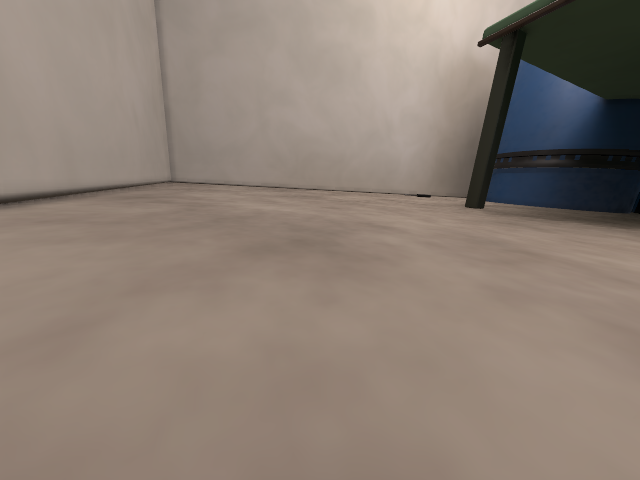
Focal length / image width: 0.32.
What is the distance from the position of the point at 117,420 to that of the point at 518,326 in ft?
0.60

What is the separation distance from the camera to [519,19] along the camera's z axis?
83.1 centimetres

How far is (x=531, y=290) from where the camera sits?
0.18m

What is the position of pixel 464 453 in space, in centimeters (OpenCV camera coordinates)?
(4.1, 6.1, 6.5)

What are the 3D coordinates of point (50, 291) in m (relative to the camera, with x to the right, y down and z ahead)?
(-0.158, 0.030, 0.132)

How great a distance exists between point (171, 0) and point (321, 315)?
2.08 meters

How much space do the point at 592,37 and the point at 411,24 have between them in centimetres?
149.7

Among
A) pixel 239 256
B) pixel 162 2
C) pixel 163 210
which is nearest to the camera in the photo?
pixel 239 256

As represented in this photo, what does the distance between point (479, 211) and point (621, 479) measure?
102.4 cm

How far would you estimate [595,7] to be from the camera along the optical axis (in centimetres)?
74.6

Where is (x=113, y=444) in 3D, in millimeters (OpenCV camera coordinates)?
(-56, 55, 61)

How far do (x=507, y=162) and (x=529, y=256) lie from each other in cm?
209.1

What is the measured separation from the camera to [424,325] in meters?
0.12

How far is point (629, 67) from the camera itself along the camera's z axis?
1.06 metres

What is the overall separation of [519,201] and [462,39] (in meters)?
1.67

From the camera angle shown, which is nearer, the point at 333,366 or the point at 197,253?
the point at 333,366

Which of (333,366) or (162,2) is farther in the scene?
(162,2)

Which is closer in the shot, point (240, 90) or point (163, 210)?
point (163, 210)

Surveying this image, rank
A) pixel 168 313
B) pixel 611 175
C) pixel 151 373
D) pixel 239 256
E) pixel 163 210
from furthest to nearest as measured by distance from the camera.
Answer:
pixel 611 175 → pixel 163 210 → pixel 239 256 → pixel 168 313 → pixel 151 373

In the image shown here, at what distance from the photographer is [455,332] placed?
0.392 ft

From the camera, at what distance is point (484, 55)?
2.29 meters

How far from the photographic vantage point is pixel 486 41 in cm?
92.3

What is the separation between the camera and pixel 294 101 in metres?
1.73
